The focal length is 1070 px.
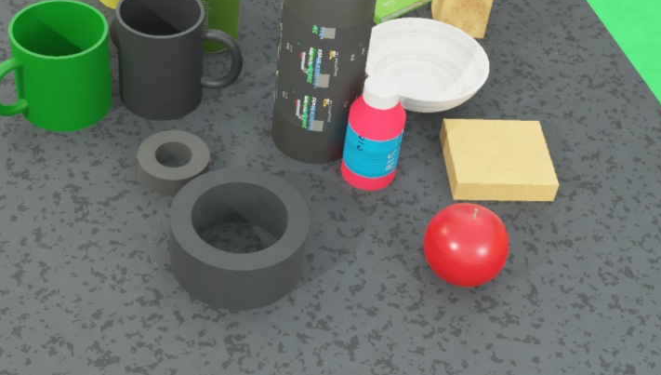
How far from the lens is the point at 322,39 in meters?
0.856

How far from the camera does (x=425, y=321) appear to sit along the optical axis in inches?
33.17

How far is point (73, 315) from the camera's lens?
0.812 metres

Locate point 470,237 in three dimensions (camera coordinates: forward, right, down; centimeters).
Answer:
(83.0, 10.8, 3.9)

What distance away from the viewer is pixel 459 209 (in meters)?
0.847

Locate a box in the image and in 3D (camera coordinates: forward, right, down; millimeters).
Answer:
(497, 160), at (949, 148, -24)

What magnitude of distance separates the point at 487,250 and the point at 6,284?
0.373 meters

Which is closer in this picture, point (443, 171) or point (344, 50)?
point (344, 50)

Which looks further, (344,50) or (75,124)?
(75,124)

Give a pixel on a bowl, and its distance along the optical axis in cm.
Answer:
[428, 62], 106.1 cm

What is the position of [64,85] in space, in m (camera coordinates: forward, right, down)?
(0.913, -0.227, -0.087)

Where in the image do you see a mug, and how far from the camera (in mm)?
(57,80), 908 mm

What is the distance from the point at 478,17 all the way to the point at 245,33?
0.774ft

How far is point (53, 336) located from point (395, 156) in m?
0.322

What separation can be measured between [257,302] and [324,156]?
0.175 metres

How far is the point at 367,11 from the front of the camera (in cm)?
85.4

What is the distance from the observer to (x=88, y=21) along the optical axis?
3.140 feet

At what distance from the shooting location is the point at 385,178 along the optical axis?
93.4cm

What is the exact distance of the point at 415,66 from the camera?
1059mm

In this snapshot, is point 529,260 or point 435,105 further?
point 435,105
